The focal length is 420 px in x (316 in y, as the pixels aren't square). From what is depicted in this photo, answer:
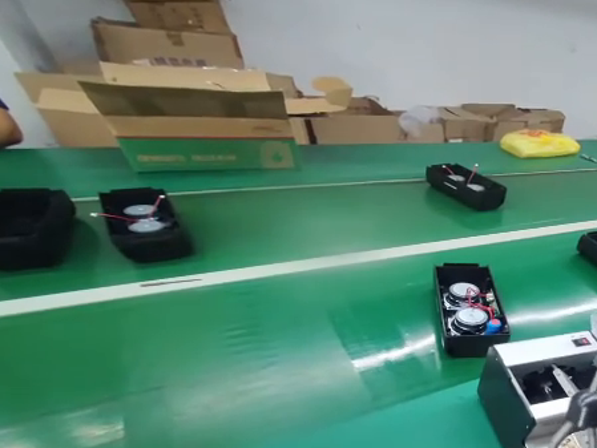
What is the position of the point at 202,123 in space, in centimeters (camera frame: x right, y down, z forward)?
(-17.1, -27.2, 125.1)

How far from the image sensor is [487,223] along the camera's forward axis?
1058 millimetres

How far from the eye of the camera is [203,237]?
40.42 inches

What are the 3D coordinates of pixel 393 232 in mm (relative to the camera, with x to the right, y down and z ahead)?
(200, 7, 1059)

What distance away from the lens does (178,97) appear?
1.190 meters

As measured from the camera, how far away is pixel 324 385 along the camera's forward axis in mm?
573

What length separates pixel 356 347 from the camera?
0.638 m

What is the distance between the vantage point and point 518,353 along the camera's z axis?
0.375m

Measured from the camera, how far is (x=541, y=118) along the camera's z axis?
3019mm

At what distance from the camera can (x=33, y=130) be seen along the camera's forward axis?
8.335 ft

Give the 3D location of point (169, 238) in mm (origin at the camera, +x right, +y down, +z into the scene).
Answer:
(-205, 45, 950)

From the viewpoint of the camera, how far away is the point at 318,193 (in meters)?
1.190
